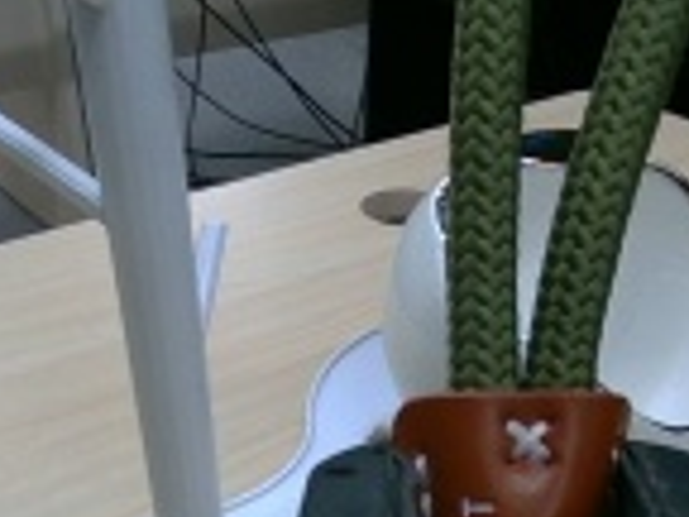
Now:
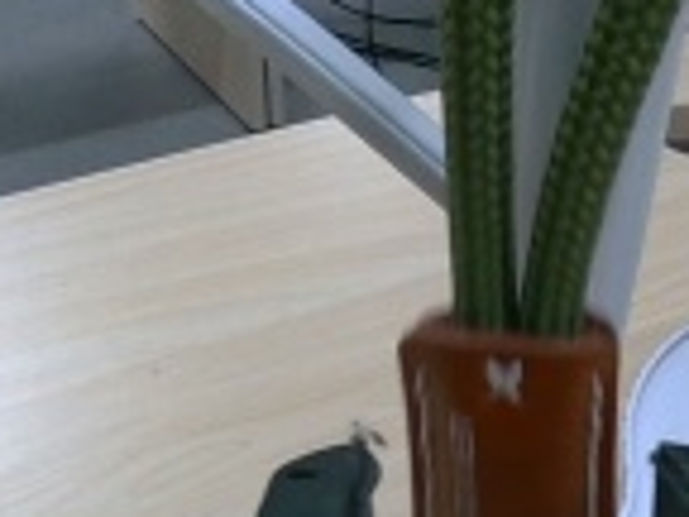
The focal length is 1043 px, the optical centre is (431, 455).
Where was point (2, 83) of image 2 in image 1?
out of view
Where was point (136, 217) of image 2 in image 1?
out of view
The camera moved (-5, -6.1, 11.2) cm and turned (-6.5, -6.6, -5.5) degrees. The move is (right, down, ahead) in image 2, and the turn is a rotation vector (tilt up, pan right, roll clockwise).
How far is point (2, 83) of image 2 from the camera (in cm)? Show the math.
Same point in image 1: out of view, so can't triangulate
Estimated depth: about 176.2 cm
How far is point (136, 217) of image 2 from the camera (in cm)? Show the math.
Same point in image 1: out of view, so can't triangulate
Estimated depth: about 37.4 cm
